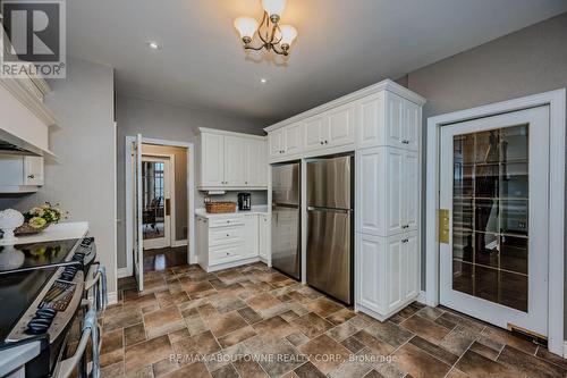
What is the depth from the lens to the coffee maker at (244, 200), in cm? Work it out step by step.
Opposite edges: (244, 192), (244, 211)
True size across the line of sight ~ 35.6 cm
Apparent size = 211 - 192 = 19 px
Focal length ~ 240 px
Depth = focal length * true size / apparent size = 240 * 35.6 / 19 = 449.7 cm
